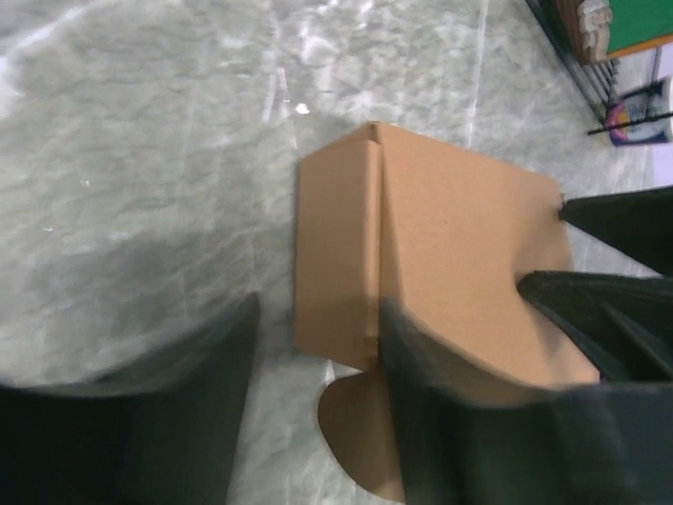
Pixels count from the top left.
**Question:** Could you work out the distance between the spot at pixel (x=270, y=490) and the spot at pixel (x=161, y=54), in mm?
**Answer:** about 200 mm

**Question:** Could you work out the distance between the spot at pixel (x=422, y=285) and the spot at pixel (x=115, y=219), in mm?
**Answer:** about 120 mm

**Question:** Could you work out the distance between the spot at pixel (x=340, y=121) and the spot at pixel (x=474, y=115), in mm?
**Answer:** about 129 mm

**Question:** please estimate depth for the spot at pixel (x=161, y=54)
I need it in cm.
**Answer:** about 16.4 cm

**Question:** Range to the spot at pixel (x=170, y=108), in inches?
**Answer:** about 6.5 in

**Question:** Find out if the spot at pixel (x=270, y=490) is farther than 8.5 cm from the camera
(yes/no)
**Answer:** yes

